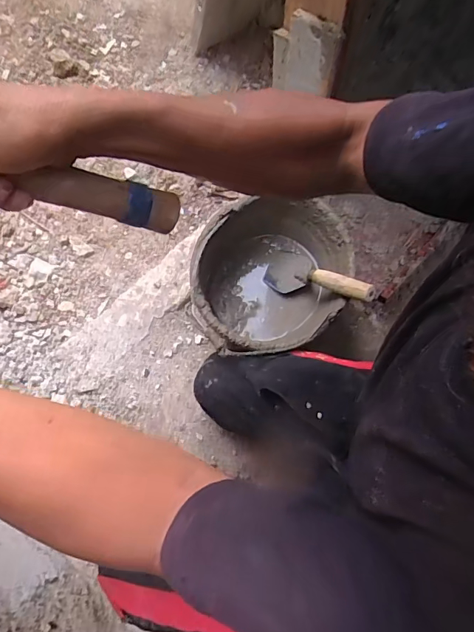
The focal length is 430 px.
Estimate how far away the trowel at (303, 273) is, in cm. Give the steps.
Edge pixels: (263, 276), (373, 286)
Actual size ≈ 19.9 cm
Apparent size = √((373 - 263)² + (286 - 276)²) = 110 px
Depth = focal length · actual size / apparent size = 430 · 19.9 / 110 = 77.8 cm
